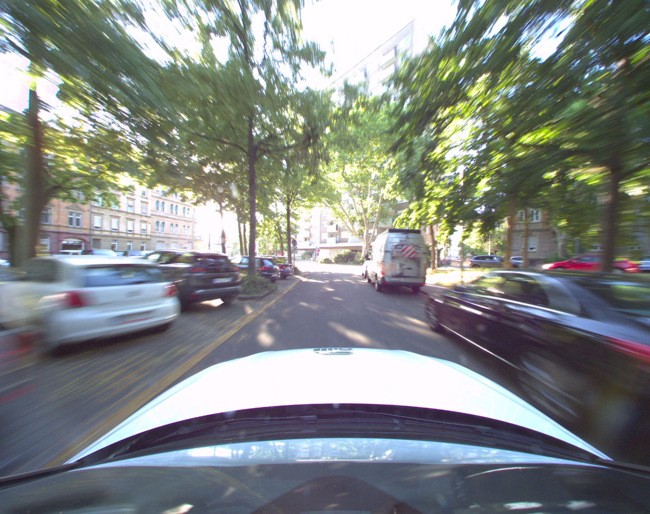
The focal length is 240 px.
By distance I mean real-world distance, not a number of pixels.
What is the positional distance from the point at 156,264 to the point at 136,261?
1.04 ft

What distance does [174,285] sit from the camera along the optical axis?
15.7ft

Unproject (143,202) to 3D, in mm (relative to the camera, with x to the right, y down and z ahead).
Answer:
(-35528, -9977, 46542)

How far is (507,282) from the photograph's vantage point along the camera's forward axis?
128 inches

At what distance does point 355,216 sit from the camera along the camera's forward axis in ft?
141

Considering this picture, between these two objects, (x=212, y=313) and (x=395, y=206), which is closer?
(x=212, y=313)

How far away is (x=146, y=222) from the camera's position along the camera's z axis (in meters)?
47.2

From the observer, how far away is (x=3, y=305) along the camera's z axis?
1396mm

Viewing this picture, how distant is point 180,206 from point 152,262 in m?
60.4

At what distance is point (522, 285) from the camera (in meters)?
3.11

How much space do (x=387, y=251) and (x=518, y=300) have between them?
7.42 m

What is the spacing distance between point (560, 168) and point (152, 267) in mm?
7698

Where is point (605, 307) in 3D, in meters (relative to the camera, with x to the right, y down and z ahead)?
(2.34, 0.44, 2.06)

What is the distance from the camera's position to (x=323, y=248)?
5905cm

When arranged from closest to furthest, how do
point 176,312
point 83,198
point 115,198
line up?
point 176,312
point 115,198
point 83,198

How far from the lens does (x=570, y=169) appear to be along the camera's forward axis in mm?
4341

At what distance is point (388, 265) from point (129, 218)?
51137mm

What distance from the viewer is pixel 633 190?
7.55 m

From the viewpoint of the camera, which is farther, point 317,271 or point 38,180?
point 317,271

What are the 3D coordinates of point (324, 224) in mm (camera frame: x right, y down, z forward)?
(-1323, -7524, 59030)

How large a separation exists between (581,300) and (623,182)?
882 centimetres

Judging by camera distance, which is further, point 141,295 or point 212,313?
point 212,313

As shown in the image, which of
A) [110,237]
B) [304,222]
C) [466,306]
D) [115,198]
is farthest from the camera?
[304,222]
